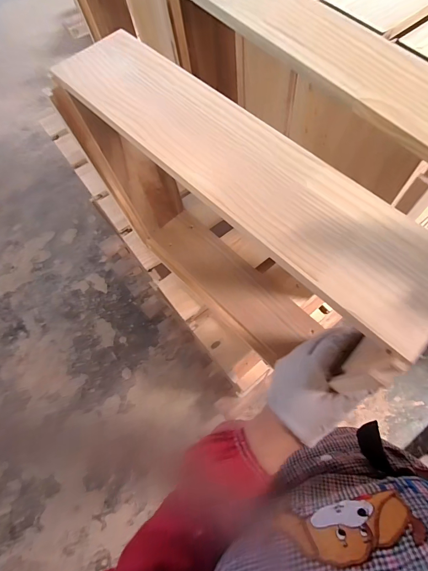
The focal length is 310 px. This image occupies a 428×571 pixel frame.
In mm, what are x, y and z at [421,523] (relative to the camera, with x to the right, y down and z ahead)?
(153, 172, 226)

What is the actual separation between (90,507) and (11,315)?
2.822 feet

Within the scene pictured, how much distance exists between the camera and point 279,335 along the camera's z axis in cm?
55.8

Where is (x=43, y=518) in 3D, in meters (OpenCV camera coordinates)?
(-0.622, 0.854, 1.287)

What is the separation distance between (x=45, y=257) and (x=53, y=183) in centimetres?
46.6

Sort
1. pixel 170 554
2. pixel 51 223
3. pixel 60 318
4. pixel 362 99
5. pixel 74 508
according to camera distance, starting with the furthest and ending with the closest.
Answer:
1. pixel 51 223
2. pixel 60 318
3. pixel 74 508
4. pixel 170 554
5. pixel 362 99

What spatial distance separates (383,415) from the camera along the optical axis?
1203mm

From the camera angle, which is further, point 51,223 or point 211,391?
point 51,223

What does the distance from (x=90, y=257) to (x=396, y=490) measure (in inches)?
62.07

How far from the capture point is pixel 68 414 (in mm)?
1385

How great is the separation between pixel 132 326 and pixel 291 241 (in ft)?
4.356

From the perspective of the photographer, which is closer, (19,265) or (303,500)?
(303,500)

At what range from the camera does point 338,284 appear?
219mm

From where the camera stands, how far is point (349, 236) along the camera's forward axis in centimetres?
23.0

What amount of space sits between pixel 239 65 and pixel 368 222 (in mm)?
469

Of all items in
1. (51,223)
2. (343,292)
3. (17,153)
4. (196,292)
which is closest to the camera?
(343,292)

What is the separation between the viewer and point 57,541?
4.191 ft

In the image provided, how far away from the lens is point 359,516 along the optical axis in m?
0.251

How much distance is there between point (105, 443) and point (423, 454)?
1.224 metres

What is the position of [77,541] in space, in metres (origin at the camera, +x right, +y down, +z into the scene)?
(-0.472, 0.896, 1.221)

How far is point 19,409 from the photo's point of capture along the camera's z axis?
141.6 cm

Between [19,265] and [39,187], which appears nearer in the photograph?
[19,265]

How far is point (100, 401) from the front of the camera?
4.526 feet
